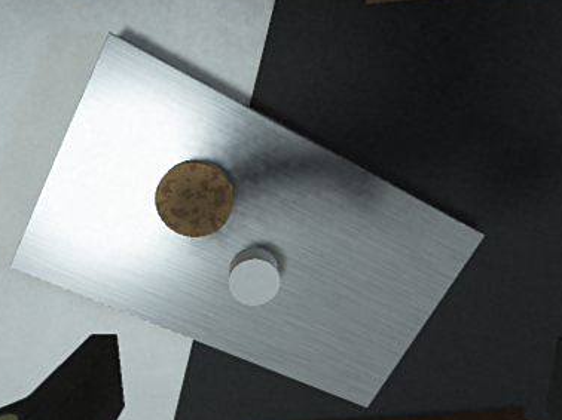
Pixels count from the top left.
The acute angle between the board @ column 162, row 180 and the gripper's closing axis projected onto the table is 29°.
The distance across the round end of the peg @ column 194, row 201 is 3 cm.
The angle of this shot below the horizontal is 72°.
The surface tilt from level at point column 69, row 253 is 0°.
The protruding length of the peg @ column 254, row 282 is 1 cm.
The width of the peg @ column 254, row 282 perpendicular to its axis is 2 cm.
